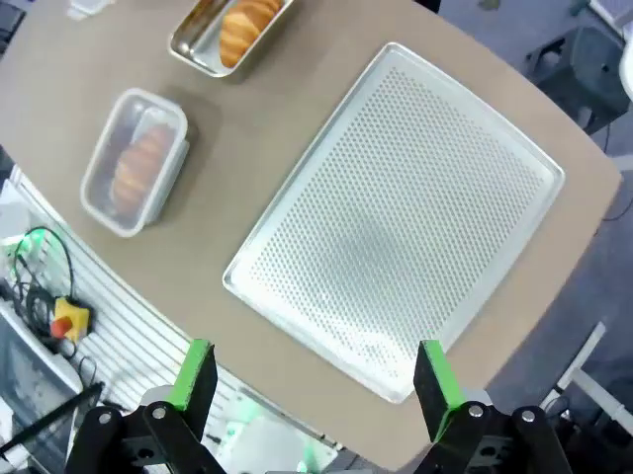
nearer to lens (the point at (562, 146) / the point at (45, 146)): The point at (562, 146).
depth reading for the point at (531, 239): 43.1 cm.
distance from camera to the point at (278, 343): 49.1 cm.
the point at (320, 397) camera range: 49.2 cm.
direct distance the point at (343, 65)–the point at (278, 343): 39.4 cm.
